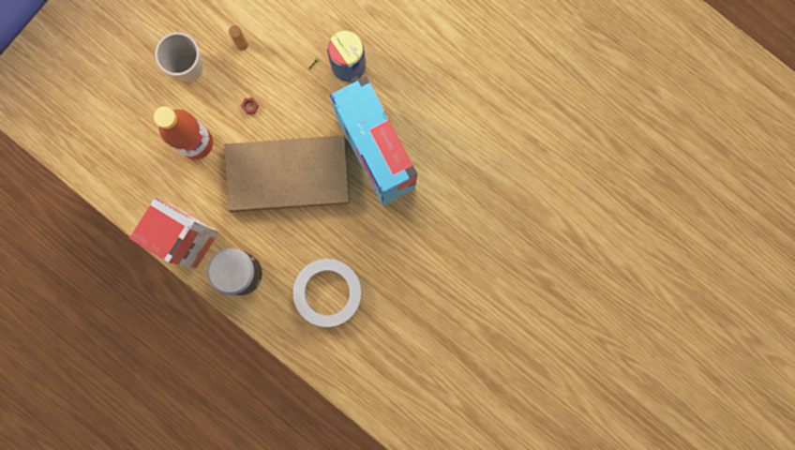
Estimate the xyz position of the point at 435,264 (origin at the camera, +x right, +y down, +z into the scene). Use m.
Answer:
(0.064, 0.068, 1.668)

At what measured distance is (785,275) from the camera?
1.668 m

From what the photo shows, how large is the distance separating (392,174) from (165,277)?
116.7 cm

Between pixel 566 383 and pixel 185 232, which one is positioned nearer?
pixel 185 232

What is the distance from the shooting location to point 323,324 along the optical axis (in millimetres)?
1635

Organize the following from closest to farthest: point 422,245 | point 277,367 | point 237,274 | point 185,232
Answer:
point 185,232, point 237,274, point 422,245, point 277,367

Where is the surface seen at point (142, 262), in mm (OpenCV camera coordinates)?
(-643, 96, 2485)

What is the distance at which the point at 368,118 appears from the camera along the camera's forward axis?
1.497 metres

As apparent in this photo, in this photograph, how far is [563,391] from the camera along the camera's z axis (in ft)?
5.417

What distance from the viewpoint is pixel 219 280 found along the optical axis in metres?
1.555

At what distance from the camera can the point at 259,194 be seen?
1.646 m

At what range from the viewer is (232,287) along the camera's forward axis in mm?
1554

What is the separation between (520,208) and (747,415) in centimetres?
51.3

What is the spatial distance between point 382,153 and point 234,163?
0.973 ft

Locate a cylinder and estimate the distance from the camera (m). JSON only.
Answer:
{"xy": [238, 37], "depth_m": 1.622}

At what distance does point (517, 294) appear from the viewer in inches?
65.52

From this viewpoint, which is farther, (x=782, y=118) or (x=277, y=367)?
(x=277, y=367)

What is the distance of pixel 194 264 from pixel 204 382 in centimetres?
90.1

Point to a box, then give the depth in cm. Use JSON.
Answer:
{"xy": [173, 234], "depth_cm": 146.1}
